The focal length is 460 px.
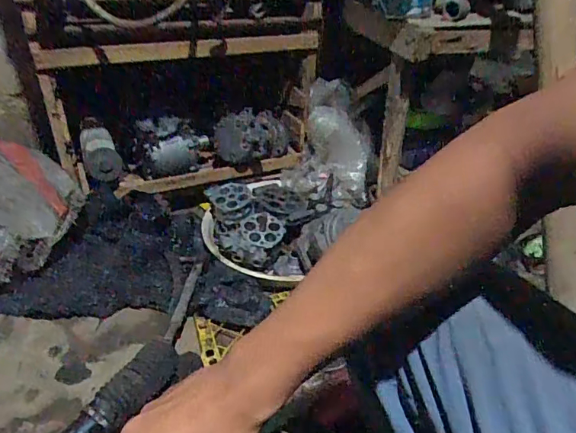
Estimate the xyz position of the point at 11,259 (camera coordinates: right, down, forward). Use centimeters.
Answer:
(-51.7, 8.1, 87.0)

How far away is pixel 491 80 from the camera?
958mm

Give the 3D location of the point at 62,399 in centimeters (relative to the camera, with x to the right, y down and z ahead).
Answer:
(-37.4, 30.3, 76.8)

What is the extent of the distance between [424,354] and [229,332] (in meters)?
0.57

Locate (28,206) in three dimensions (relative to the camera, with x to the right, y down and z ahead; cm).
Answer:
(-50.7, -2.0, 90.8)

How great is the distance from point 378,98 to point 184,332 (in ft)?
2.19

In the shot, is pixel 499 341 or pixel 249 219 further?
pixel 249 219

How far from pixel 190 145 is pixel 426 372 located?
2.835 feet

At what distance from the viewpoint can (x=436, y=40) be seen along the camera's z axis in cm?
77.7

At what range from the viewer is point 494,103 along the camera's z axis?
1005 mm

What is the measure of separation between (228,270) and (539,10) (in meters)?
0.76

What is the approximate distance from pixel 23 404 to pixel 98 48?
624mm

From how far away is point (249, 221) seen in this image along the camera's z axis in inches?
38.48

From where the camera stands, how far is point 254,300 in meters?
0.92

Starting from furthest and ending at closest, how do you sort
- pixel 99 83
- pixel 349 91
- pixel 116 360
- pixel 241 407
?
pixel 349 91 → pixel 99 83 → pixel 116 360 → pixel 241 407

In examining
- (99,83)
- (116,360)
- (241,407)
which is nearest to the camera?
(241,407)

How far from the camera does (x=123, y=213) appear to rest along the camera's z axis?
994mm

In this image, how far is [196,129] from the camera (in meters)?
1.07

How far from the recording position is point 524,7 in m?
0.84

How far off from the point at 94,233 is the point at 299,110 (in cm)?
54.6

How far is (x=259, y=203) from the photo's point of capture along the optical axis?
1.02 metres

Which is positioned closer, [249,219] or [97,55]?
[97,55]

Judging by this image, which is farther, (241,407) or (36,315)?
(36,315)
